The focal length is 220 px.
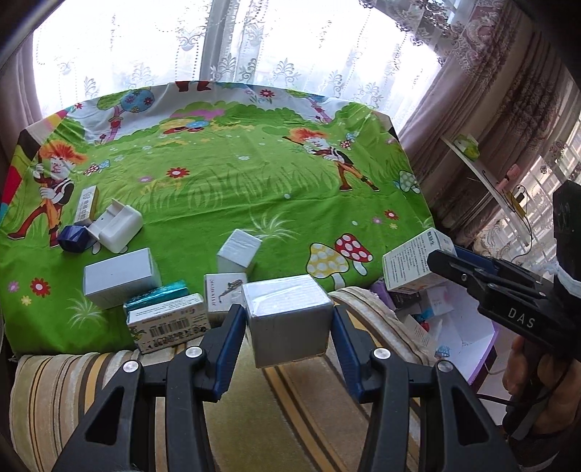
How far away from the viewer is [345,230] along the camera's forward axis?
13.72 inches

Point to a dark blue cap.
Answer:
[74,238]

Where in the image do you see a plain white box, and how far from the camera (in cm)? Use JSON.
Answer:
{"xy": [287, 320], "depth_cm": 10.7}

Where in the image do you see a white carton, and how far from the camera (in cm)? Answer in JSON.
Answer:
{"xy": [122, 278], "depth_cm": 17.5}

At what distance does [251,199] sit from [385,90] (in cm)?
87.9

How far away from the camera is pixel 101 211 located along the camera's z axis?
0.25 metres

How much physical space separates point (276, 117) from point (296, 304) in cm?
58.7

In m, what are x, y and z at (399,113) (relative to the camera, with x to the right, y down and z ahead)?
(0.545, -0.663, 0.826)

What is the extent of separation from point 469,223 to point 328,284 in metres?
1.70

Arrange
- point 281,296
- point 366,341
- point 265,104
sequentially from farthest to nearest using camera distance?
point 265,104, point 281,296, point 366,341

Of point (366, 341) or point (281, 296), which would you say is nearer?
point (366, 341)

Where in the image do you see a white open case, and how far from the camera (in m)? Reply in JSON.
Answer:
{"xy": [116, 227], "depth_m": 0.220}

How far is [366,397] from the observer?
62mm

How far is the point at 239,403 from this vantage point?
0.12 metres

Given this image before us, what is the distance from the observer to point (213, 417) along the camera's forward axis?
111 mm

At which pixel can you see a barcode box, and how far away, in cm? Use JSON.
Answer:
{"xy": [169, 327], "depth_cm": 16.6}

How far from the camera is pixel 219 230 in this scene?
28.8cm

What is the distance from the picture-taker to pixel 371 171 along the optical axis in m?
0.48

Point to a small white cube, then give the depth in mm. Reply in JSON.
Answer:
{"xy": [239, 254], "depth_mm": 224}

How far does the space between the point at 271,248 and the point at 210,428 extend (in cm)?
22.4

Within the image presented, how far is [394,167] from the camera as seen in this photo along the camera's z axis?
0.47 metres

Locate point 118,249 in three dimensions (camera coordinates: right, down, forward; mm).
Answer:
(-209, -2, 222)

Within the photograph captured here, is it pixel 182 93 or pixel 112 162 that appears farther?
pixel 182 93
